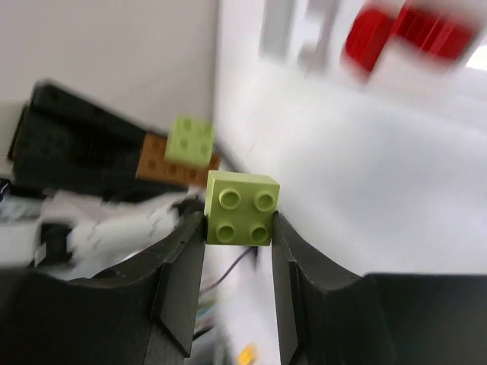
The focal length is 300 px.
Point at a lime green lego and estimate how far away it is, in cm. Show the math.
Pixel: (240, 203)
Edge pixels: (237, 244), (244, 174)
Apparent span = √((244 − 237)² + (244 − 174)²) = 70 px
Physical span ≈ 3.2 cm
Distance = focal length × physical span / apparent span = 300 × 3.2 / 70 = 13.7 cm
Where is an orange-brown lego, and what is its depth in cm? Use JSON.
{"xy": [153, 167], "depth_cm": 23.1}
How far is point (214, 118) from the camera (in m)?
0.807
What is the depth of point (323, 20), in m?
0.354
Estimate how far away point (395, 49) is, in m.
0.266
